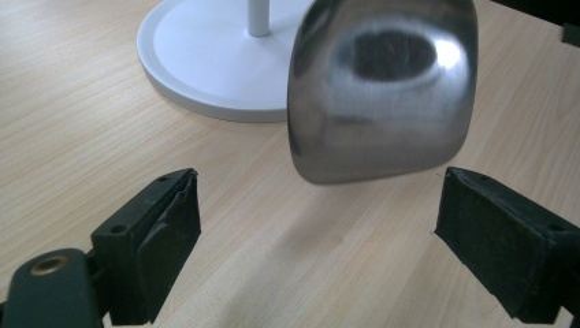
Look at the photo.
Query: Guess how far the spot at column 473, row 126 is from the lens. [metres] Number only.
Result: 0.237
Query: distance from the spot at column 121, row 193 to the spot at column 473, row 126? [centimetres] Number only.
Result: 26.2
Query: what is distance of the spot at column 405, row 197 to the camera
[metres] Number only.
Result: 0.193
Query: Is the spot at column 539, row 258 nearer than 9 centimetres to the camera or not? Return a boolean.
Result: True
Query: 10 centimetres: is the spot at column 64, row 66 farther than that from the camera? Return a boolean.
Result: True
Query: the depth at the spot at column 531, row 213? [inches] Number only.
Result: 2.7
